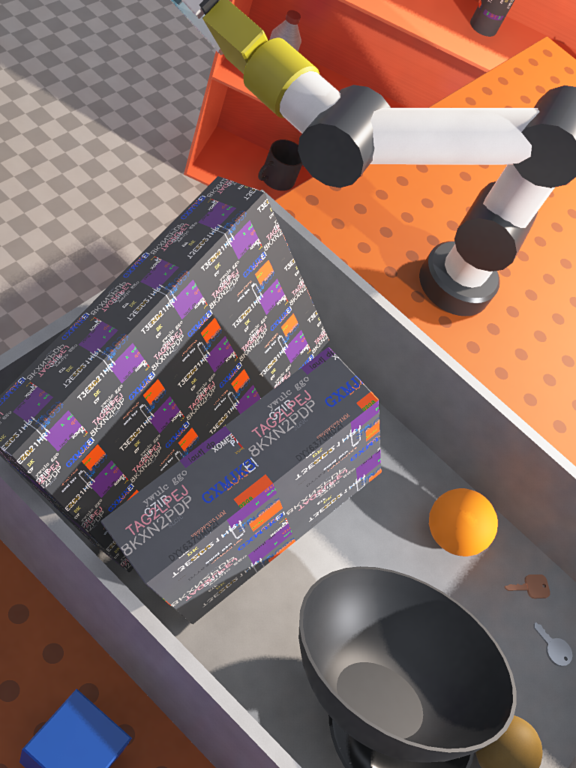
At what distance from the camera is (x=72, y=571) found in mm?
706

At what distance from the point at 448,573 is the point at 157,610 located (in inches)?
11.39

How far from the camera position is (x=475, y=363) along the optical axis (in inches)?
41.36

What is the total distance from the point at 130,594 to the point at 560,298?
712 mm

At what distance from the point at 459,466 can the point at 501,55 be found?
46.86 inches

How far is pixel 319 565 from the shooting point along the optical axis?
2.818 feet

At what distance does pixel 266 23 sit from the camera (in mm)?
2118

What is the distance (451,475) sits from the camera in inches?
37.59

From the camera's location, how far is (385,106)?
89.8 cm

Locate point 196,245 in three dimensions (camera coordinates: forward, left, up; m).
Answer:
(0.709, 0.072, 0.108)

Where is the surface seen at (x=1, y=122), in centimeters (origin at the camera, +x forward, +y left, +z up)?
(220.3, 69.6, 63.4)

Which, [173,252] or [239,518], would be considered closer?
[239,518]

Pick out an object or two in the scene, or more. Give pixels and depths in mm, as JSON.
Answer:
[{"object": "box", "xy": [252, 487], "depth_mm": 659}, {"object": "key", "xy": [555, 648], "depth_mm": 879}]

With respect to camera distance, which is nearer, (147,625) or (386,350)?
(147,625)

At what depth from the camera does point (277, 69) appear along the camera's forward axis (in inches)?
35.42

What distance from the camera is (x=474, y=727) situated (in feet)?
2.378

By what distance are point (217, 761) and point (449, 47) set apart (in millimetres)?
1494

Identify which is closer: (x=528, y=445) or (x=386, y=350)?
(x=528, y=445)
